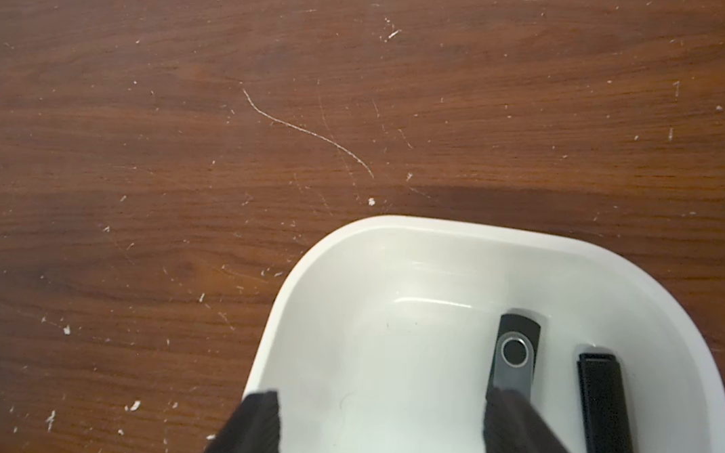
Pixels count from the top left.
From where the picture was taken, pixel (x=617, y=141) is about 26.2 centimeters away.
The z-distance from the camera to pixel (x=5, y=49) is 50.7 centimeters.
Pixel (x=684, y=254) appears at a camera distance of 23.0 centimeters.
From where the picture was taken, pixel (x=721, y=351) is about 21.2 centimeters away.
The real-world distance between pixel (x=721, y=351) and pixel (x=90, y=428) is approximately 33.4 centimeters.
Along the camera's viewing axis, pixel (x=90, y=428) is 28.7 centimeters out.
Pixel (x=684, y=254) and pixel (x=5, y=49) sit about 67.0 centimeters from each other.
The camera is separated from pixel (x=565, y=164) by 26.6 centimeters.
